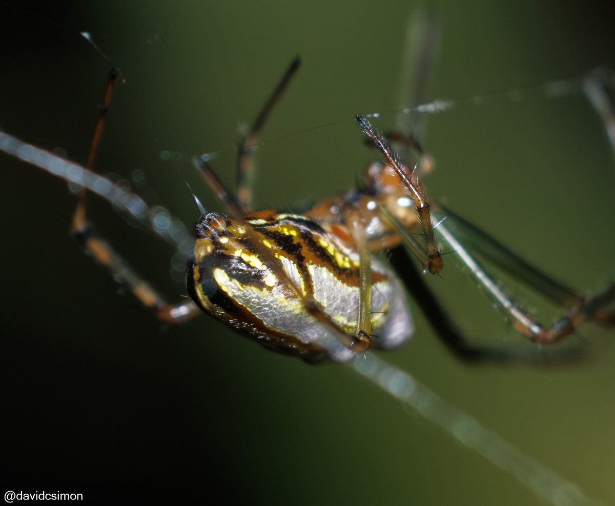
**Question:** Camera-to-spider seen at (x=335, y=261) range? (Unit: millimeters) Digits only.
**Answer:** 21

